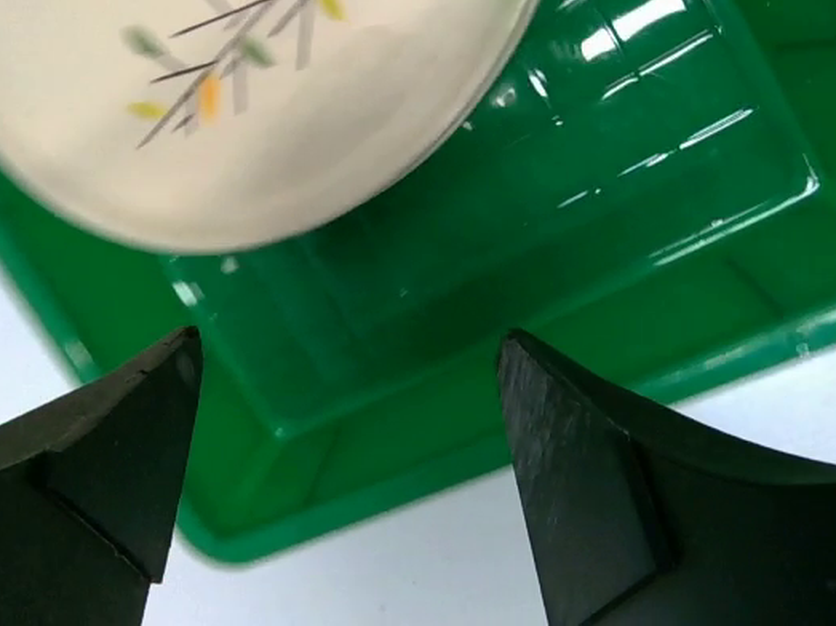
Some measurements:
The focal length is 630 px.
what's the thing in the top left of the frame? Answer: White plate with a leaf pattern
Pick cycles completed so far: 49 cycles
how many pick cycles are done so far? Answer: 49 cycles have been completed so far.
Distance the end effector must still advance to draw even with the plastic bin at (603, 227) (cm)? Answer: 6.0 cm
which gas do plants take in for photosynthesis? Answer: Carbon dioxide
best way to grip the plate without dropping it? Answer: Pinch it firmly by the rim
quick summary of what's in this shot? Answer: A gripper's two dark fingers are over a green plastic tray on a white surface, with a white leaf-patterned plate at the upper left.
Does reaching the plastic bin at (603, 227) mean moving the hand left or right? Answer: right
